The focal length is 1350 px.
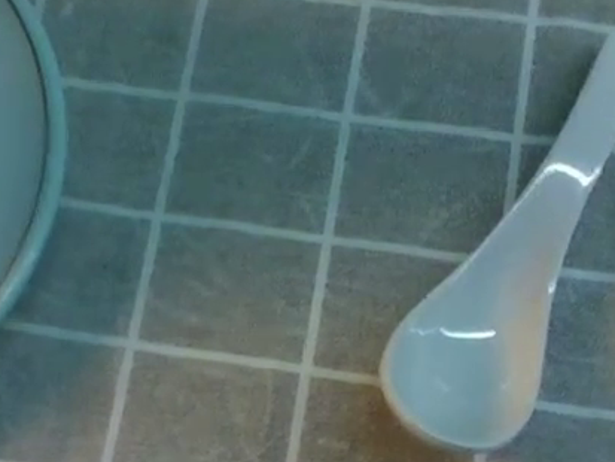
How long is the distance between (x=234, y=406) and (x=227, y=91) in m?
0.095

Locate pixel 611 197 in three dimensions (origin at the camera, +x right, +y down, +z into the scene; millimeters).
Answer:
(84, -9, 388)

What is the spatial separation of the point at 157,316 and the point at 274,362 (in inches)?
1.38

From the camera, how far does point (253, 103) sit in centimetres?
39.6

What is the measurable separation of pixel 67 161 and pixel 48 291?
0.132 feet

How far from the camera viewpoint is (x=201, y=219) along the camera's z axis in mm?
381

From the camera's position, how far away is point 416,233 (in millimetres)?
381

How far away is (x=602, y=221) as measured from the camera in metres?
0.385

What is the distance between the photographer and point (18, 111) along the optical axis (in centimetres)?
37.4

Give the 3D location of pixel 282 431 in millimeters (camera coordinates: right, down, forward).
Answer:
(-7, 53, 358)

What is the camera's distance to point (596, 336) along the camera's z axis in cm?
37.1

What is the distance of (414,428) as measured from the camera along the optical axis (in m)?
0.327

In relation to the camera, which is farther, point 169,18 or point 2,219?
point 169,18

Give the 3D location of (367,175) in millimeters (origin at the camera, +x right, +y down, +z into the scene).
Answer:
(17, -16, 388)

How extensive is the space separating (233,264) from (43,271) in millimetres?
53

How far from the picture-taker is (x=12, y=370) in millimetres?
361

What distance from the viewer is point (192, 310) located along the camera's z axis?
0.370 metres

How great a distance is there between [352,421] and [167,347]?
0.176 feet

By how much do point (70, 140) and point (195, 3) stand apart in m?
0.058
